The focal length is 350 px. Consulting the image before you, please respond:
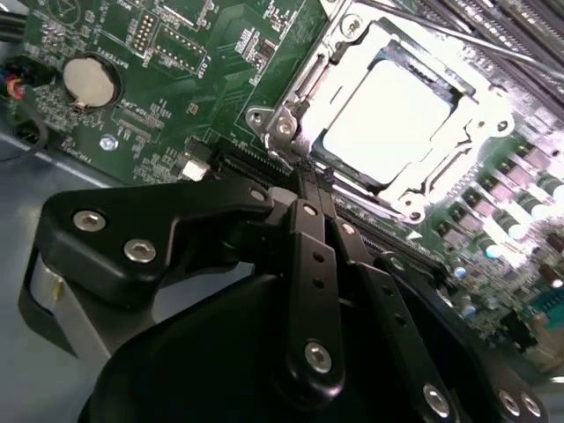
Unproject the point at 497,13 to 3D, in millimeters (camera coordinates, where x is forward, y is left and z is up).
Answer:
(130, -82, 74)

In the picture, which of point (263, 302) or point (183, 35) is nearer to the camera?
point (263, 302)

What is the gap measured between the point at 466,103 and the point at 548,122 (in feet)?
0.142

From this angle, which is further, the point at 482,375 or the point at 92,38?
the point at 92,38

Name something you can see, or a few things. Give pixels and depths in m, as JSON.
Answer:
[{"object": "cpu", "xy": [388, 120], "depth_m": 0.145}, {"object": "cover", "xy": [424, 190], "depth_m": 0.166}]

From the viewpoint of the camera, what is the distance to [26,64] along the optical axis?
0.137m

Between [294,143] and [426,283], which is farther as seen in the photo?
[294,143]

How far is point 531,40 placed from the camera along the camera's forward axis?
0.135m

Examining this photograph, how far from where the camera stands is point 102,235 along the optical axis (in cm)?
7.1

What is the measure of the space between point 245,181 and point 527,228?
15.4cm

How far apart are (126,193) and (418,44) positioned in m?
0.120

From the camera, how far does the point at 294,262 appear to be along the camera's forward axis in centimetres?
8.6

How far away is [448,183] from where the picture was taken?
6.62 inches

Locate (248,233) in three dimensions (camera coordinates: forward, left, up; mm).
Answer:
(106, 10, -7)

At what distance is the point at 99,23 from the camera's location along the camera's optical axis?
0.136 m

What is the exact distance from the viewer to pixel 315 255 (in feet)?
0.308

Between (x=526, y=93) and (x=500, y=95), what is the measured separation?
14 mm

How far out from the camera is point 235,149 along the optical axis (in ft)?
0.519
